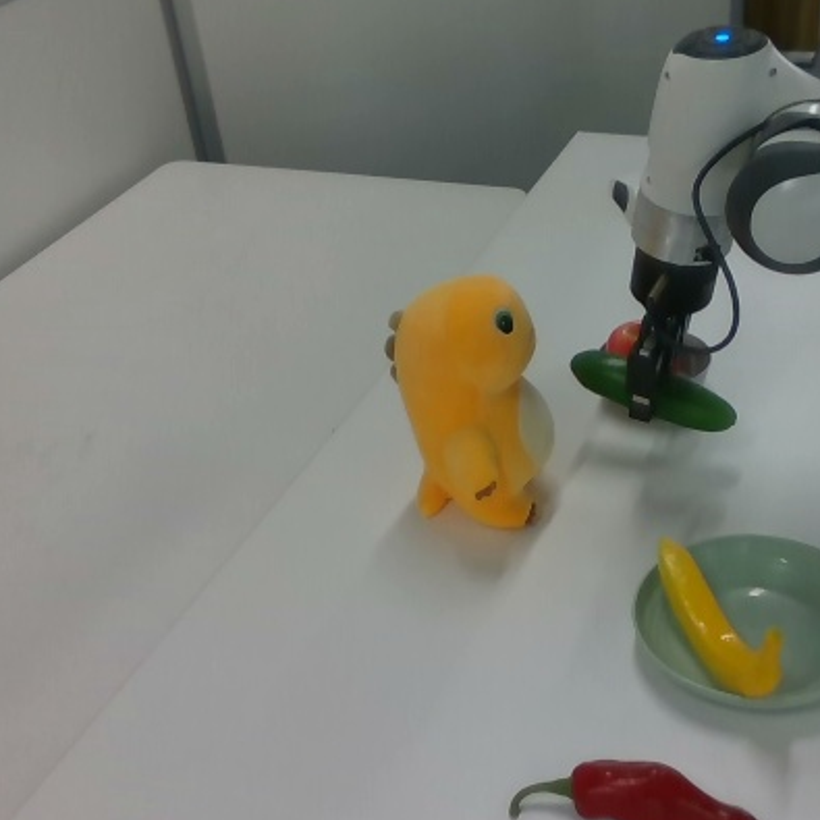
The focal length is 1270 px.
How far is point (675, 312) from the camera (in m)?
1.102
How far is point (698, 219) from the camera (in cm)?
103.2
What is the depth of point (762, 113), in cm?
98.6
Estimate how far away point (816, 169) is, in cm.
90.1
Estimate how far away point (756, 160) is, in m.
0.933
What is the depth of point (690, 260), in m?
1.059
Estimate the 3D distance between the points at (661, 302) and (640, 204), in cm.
8.7
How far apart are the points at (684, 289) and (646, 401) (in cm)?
12.6
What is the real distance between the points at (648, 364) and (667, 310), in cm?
4.9
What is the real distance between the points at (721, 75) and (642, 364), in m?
0.260
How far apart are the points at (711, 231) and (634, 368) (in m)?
0.143
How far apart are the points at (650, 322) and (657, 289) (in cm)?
3.4
